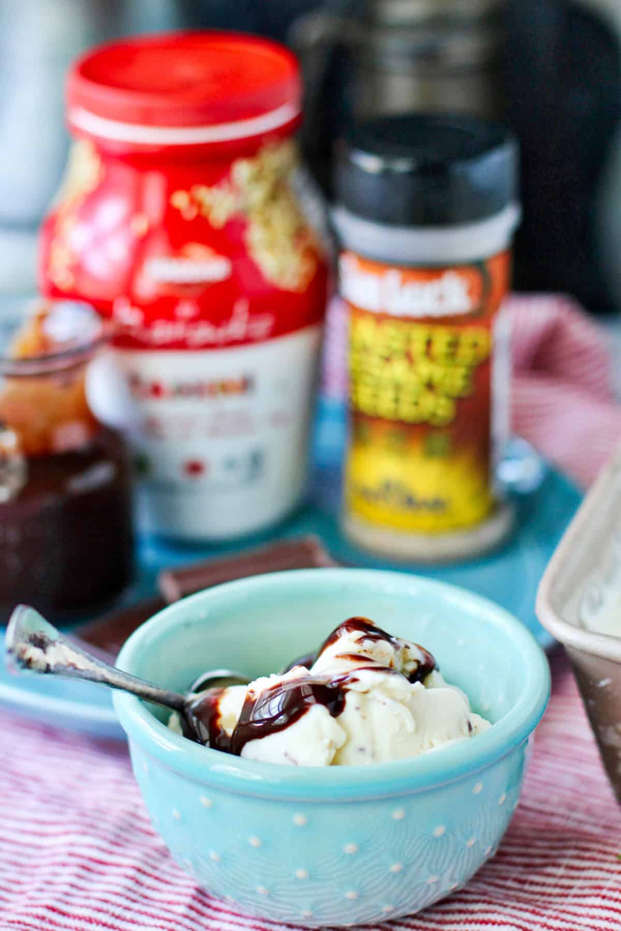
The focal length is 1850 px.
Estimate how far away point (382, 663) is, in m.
0.453
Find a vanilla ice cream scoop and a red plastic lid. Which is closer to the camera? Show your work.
Vanilla ice cream scoop: pixel (342, 707), depth ≈ 43.8 cm
Red plastic lid: pixel (185, 88), depth ≈ 61.6 cm
Compare the depths: 43.8 < 61.6
Closer to the camera: vanilla ice cream scoop
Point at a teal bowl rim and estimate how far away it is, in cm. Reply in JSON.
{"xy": [341, 777], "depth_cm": 42.0}
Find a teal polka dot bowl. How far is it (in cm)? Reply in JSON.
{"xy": [334, 807], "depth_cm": 42.5}
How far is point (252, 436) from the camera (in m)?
0.641
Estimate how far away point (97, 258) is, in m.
0.624
